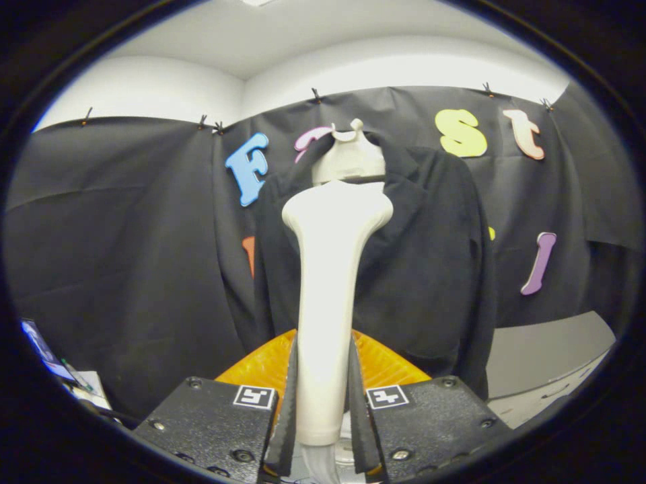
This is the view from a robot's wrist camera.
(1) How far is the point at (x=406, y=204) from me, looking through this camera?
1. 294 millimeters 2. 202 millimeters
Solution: 1. 294 millimeters
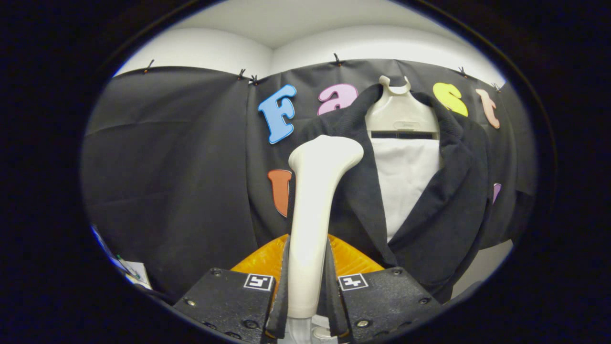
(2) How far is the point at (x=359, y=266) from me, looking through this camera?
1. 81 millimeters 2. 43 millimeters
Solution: 1. 81 millimeters
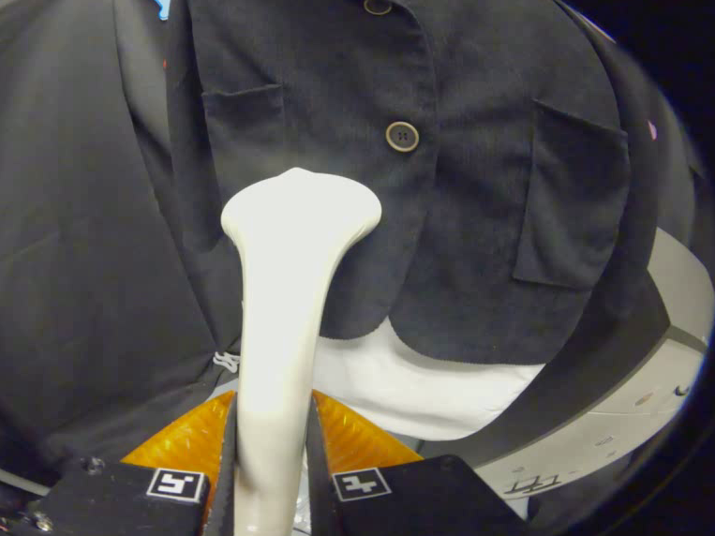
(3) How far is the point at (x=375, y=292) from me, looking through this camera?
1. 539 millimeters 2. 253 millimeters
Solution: 2. 253 millimeters
